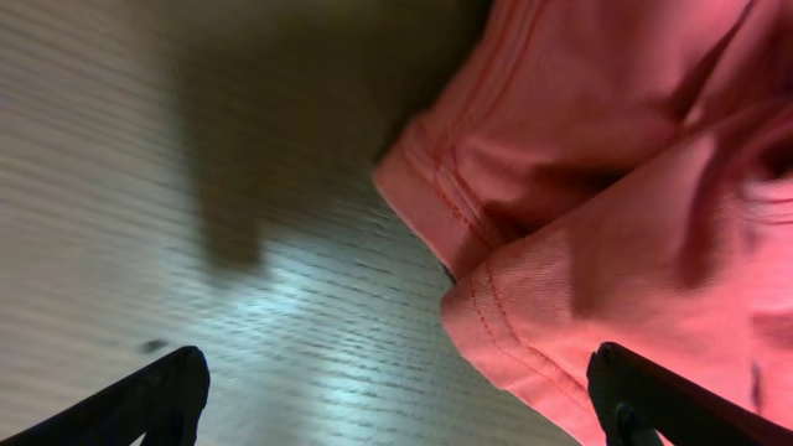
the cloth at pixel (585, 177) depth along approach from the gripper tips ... 4.5 cm
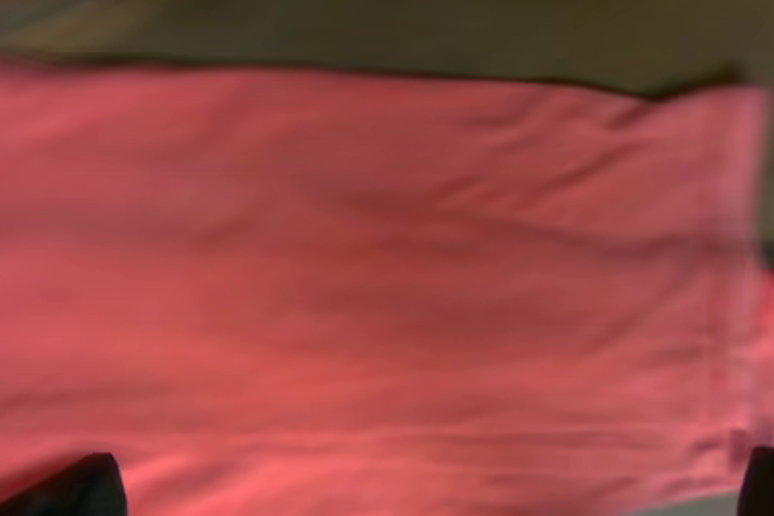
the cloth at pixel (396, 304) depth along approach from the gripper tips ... 16.1 cm
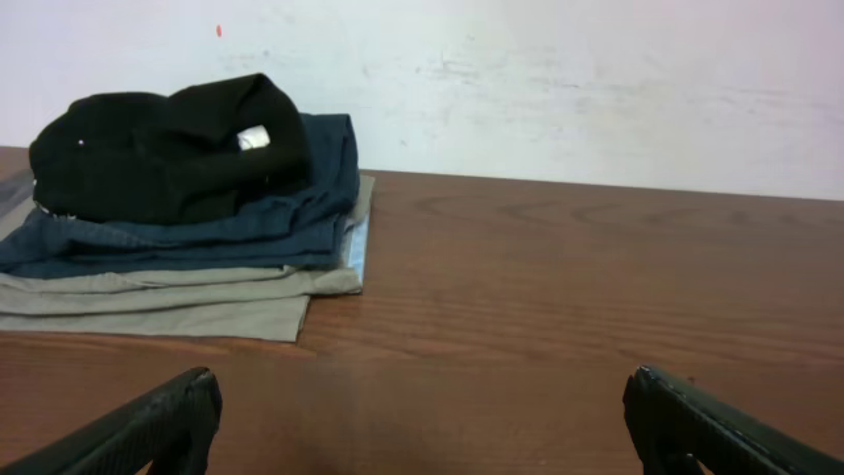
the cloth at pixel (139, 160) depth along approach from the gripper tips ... 28.4 cm
